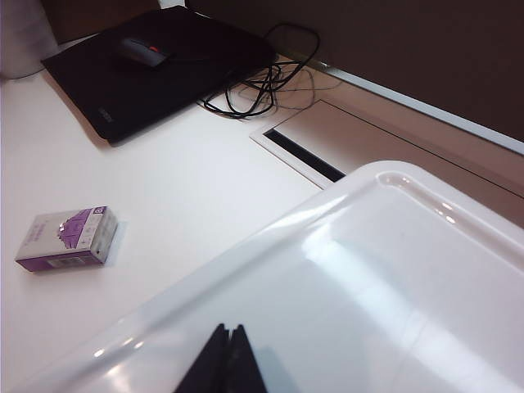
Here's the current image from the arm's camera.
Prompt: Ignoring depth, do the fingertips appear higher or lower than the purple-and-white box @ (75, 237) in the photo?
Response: lower

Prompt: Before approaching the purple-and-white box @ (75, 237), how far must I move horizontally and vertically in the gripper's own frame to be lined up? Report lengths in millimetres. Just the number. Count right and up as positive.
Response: [-169, -129]

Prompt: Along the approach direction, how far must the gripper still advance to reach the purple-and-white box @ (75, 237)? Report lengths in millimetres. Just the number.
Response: 204

